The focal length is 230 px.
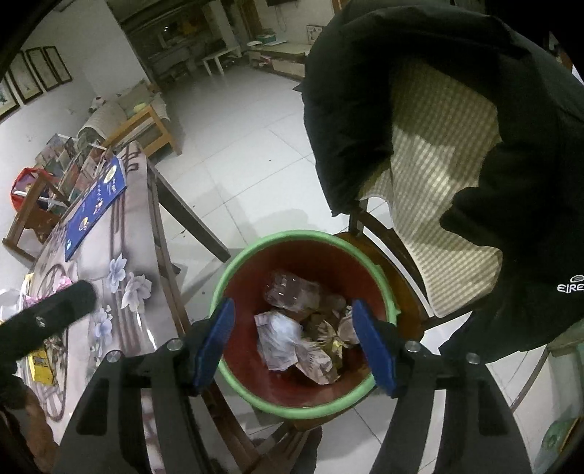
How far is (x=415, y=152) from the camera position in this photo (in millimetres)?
282

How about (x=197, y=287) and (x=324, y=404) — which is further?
(x=197, y=287)

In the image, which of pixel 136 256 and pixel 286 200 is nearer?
pixel 136 256

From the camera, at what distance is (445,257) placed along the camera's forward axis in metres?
0.323

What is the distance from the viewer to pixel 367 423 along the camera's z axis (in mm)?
649

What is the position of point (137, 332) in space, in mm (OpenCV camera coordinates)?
(-191, 107, 213)

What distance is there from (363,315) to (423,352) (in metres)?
0.037

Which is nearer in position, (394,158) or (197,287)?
(394,158)

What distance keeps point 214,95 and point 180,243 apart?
2.364 m

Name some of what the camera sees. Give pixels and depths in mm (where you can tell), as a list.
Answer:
- crumpled pale paper wad [279, 334]
- clear plastic bottle [292, 290]
- blue booklet [96, 205]
- crushed brownish carton [321, 350]: 346 mm
- dining table [119, 255]: 282 mm
- yellow packet [42, 364]

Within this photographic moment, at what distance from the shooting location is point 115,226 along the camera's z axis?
0.321 metres

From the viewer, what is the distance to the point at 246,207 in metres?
1.266

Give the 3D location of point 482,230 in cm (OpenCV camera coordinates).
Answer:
(18.7, -1.5, 16.1)

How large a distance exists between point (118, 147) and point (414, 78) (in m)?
2.224

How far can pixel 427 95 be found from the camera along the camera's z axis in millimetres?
208

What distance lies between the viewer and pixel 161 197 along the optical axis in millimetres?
657

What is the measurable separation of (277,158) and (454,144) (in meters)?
1.335

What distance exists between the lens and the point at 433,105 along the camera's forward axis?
0.212 m
